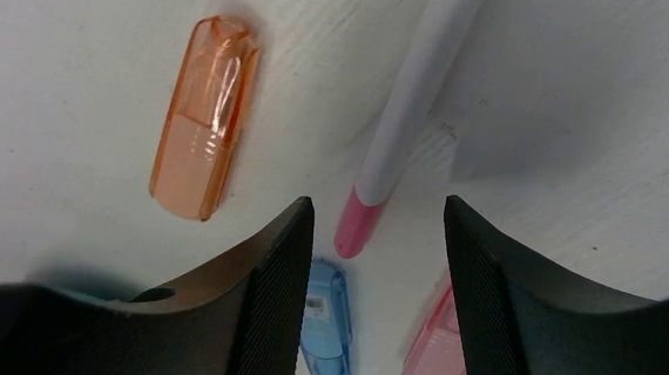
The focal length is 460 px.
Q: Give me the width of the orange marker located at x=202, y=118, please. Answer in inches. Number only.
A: 1.0
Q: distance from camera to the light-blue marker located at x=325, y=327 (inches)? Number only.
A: 7.7
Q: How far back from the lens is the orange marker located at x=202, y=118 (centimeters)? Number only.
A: 15.2
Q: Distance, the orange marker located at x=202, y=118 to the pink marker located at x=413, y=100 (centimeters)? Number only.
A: 7.0
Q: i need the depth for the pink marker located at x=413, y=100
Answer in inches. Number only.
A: 5.7
